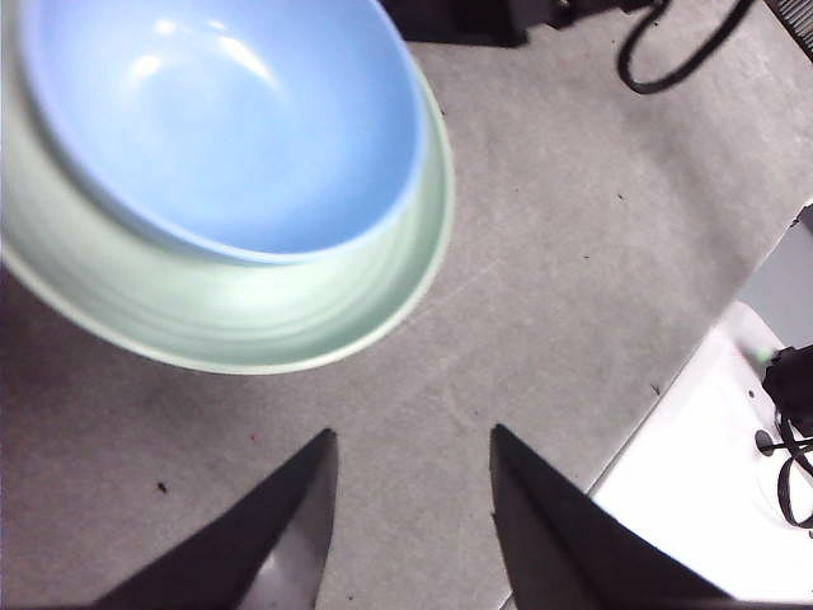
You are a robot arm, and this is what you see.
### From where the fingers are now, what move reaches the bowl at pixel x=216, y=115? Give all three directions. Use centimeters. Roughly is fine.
9 cm to the left, 6 cm up and 16 cm forward

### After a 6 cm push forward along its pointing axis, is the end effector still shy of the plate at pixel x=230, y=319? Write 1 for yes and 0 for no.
1

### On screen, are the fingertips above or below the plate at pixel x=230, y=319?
below

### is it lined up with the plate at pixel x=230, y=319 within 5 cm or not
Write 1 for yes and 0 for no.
0

